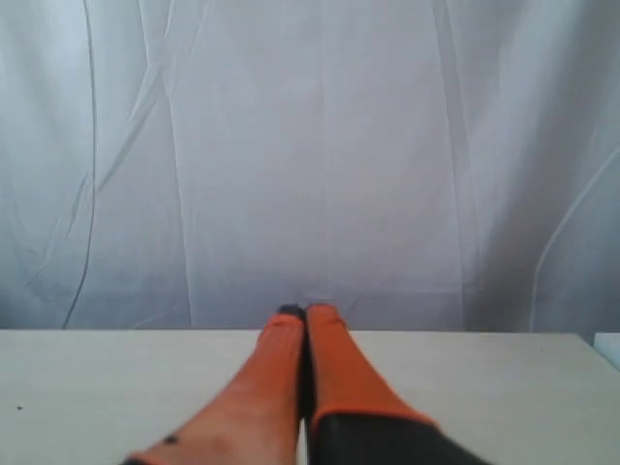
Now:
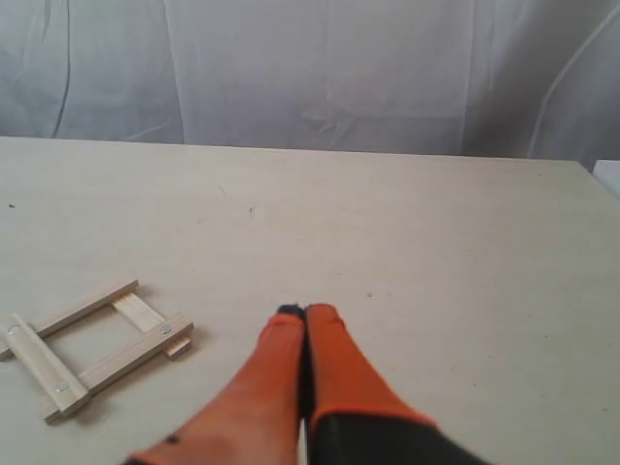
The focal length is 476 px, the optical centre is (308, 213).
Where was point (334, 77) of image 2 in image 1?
[334, 259]
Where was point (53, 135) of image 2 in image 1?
[64, 325]
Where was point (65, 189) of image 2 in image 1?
[69, 385]
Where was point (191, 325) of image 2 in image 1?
out of view
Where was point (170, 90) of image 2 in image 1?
[180, 277]
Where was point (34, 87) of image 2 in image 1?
[52, 280]
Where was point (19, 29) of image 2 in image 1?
[46, 229]
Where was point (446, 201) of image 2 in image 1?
[453, 385]
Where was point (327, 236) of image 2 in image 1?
hidden
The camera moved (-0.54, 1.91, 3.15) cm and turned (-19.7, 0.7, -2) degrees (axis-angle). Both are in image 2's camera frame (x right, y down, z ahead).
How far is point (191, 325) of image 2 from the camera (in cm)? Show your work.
Same point in image 1: out of view, so can't triangulate
Depth by eye ≈ 37.4 cm
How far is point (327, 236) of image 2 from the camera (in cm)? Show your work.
Same point in image 1: hidden, so can't triangulate
Depth by eye ≈ 50.6 cm
